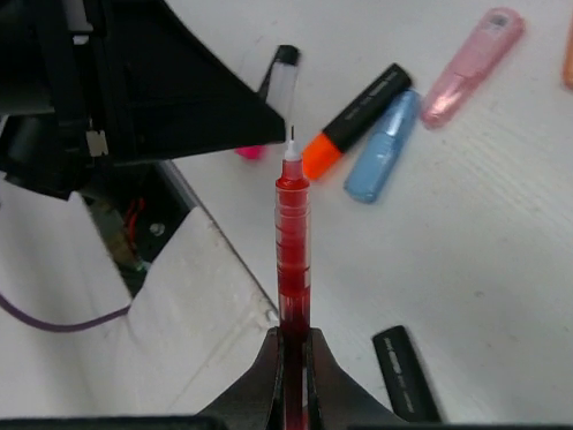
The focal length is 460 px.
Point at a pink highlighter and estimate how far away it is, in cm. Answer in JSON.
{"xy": [499, 28], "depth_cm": 28.7}
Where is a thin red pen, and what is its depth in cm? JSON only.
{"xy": [292, 187], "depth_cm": 11.5}
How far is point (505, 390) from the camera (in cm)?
25.6
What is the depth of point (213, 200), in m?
0.425
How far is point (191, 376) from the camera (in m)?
0.388
